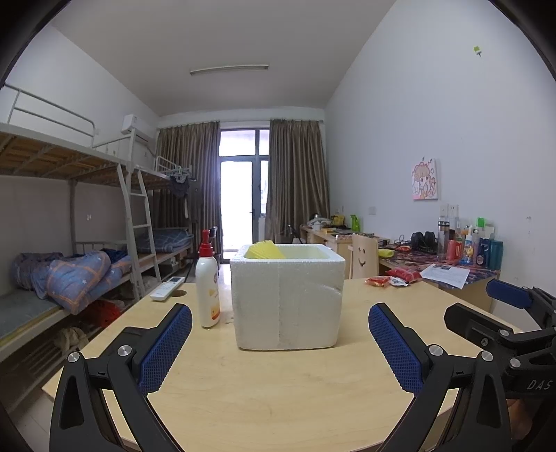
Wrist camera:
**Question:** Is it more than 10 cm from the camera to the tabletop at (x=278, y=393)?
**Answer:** yes

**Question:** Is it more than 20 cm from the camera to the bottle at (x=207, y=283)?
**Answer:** yes

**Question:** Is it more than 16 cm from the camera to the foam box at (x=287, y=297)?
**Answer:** yes

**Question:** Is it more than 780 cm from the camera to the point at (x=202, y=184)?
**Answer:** no

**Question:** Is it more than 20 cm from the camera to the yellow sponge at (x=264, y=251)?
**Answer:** yes

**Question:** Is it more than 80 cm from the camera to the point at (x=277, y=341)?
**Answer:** no

